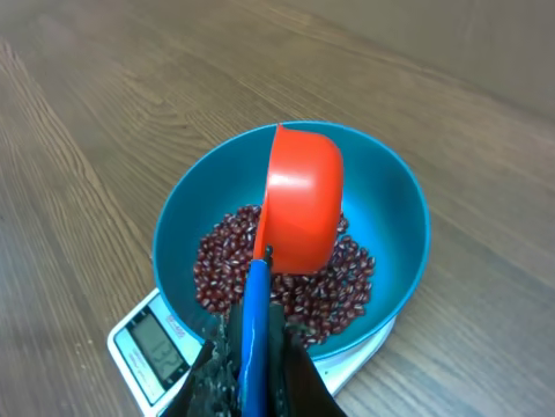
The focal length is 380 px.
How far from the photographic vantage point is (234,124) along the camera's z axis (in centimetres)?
44.5

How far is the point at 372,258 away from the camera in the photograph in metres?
0.27

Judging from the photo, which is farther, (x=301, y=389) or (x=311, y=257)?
(x=311, y=257)

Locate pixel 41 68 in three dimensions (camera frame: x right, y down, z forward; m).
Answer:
(-0.396, -0.233, 0.611)

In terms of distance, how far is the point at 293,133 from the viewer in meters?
0.16

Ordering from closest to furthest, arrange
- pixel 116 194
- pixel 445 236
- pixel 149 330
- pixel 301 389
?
pixel 301 389, pixel 149 330, pixel 445 236, pixel 116 194

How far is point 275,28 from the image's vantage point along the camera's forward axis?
0.55m

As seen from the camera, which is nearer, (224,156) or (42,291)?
(224,156)

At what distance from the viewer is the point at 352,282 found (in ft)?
0.85

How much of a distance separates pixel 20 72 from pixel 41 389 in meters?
0.55

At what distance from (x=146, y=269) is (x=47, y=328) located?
10.0cm

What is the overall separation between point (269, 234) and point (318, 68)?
38.9 cm

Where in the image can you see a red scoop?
(304, 203)

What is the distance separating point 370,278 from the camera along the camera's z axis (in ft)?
0.86

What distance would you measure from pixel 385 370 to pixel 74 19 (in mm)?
792

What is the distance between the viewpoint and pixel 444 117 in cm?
39.4

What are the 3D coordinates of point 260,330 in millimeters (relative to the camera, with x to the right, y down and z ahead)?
(-4, 27, 83)

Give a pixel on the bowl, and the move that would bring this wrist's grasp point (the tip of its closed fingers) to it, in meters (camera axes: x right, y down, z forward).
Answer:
[399,220], offset (0.082, -0.027, 0.151)

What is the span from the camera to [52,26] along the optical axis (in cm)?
70.0
